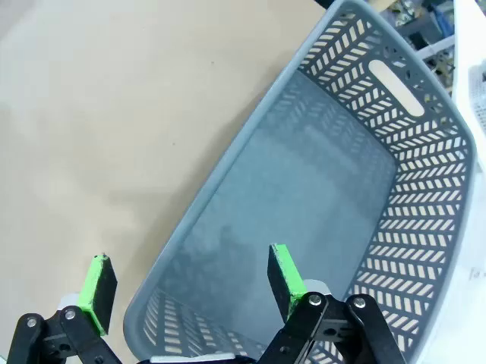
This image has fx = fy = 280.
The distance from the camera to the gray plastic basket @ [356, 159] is 30.7 cm.
